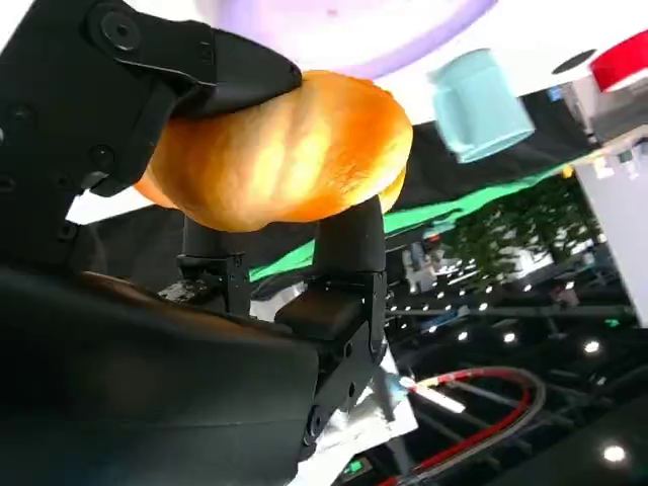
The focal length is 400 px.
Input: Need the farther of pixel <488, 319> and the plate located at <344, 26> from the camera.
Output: Pixel <488, 319>
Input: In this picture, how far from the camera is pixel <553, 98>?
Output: Roughly 93.0 cm
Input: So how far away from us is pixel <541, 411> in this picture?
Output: Roughly 376.3 cm
